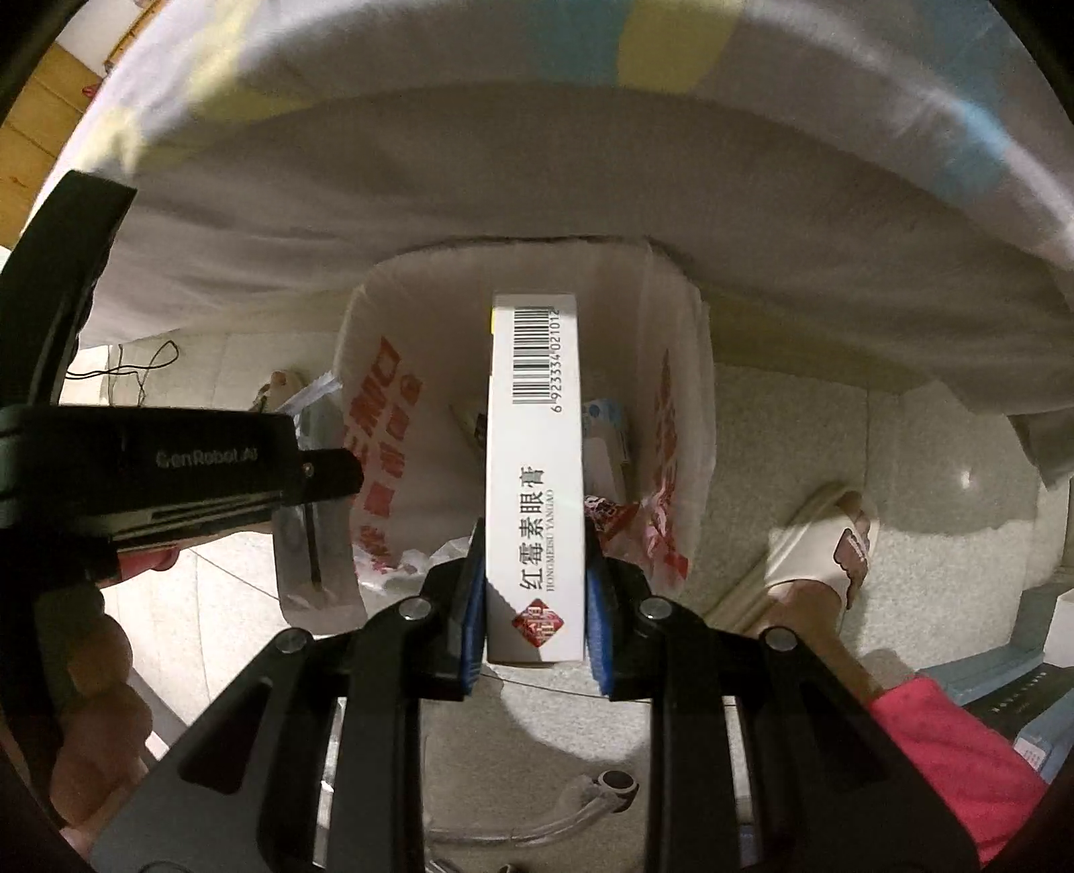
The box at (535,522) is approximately two centimetres in width.
